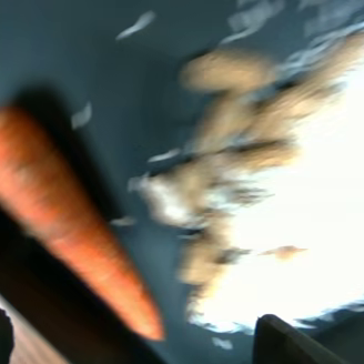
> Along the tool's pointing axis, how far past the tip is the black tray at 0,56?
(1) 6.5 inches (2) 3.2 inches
2
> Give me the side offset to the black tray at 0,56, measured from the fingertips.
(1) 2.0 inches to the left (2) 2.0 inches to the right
1
